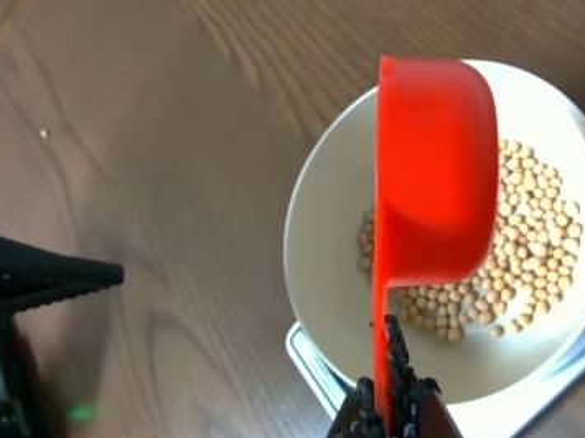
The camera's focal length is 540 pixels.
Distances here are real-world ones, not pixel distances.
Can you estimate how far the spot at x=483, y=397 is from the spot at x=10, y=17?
Approx. 84.6 centimetres.
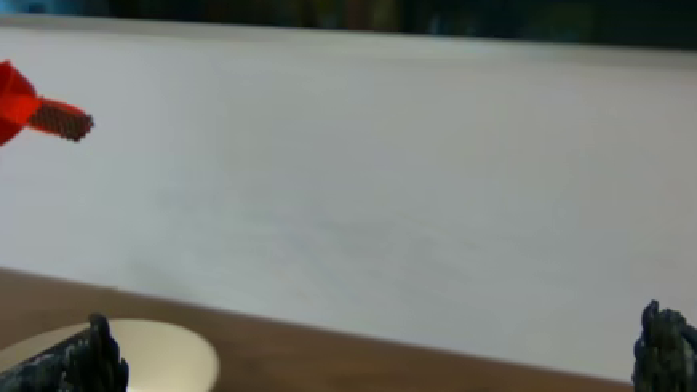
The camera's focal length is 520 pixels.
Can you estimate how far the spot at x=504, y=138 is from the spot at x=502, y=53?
Approx. 9.2 centimetres.
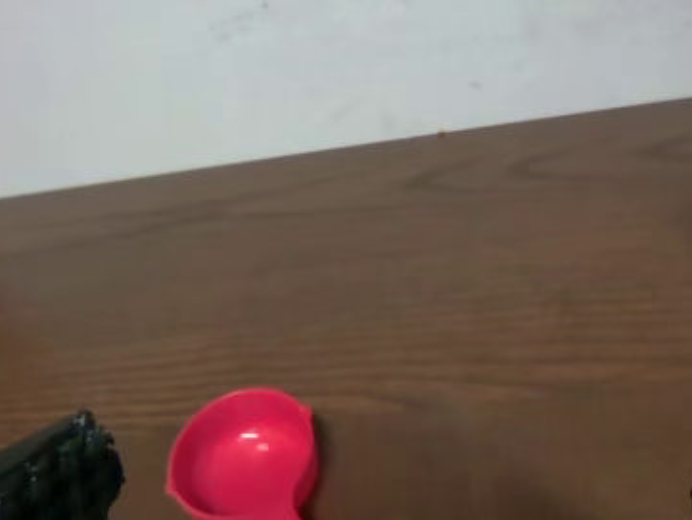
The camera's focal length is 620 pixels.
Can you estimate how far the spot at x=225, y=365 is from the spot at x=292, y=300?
Approx. 6.5 centimetres.
